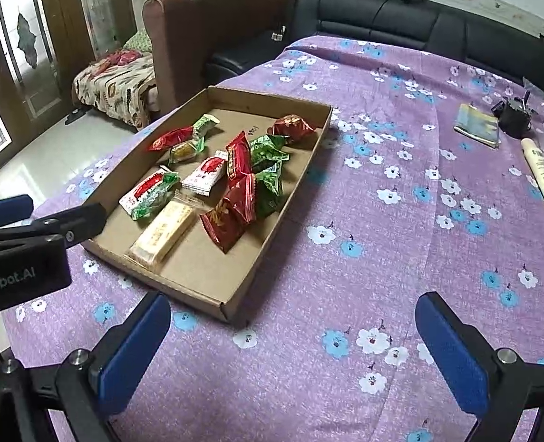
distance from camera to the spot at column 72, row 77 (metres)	2.207
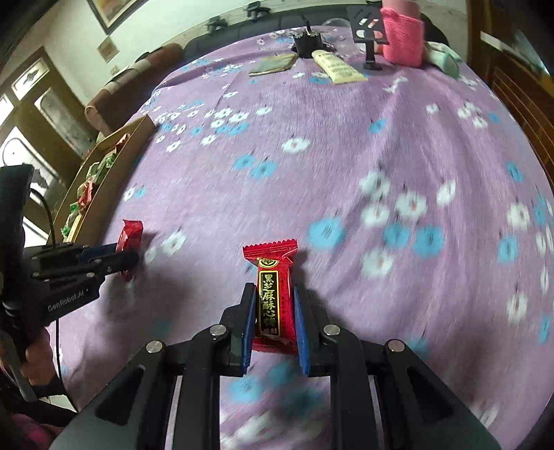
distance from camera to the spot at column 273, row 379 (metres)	0.104
